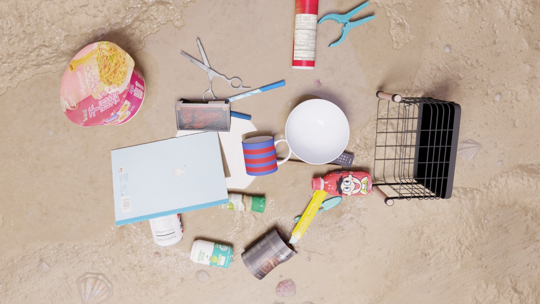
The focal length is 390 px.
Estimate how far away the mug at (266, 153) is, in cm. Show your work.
Opposite edges: (243, 153), (291, 153)
Physical span: about 11.1 cm
Span in the image = 291 - 243 = 48 px
Distance from the camera = focal length * physical span / span in the image = 390 * 11.1 / 48 = 90.2 cm
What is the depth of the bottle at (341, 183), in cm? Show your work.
Opposite edges: (311, 183), (371, 183)
Physical span: about 14.5 cm
Span in the image = 371 - 311 = 60 px
Distance from the camera = focal length * physical span / span in the image = 390 * 14.5 / 60 = 94.2 cm
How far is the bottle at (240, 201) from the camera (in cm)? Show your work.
Opposite edges: (220, 206), (264, 210)
Physical span: about 10.7 cm
Span in the image = sqrt((264 - 220)^2 + (210 - 206)^2) = 44 px
Distance from the camera = focal length * physical span / span in the image = 390 * 10.7 / 44 = 94.8 cm
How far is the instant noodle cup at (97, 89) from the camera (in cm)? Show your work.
Opposite edges: (61, 83), (144, 83)
Physical span: about 17.5 cm
Span in the image = 144 - 61 = 83 px
Distance from the camera = focal length * physical span / span in the image = 390 * 17.5 / 83 = 82.2 cm
